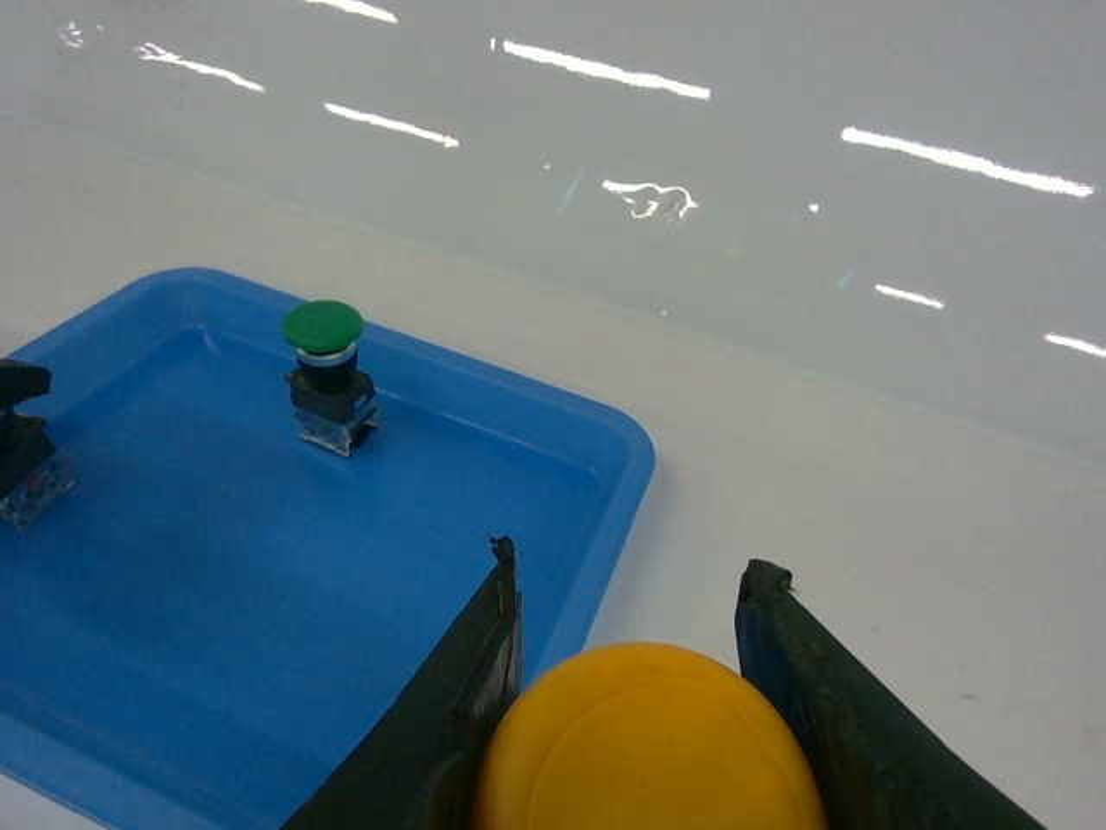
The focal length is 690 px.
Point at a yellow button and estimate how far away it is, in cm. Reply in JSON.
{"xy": [635, 735], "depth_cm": 6.8}
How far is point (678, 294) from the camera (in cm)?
50.4
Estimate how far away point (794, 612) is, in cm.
8.4
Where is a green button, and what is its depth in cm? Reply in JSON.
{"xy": [320, 327], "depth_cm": 32.5}
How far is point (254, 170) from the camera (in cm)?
57.3
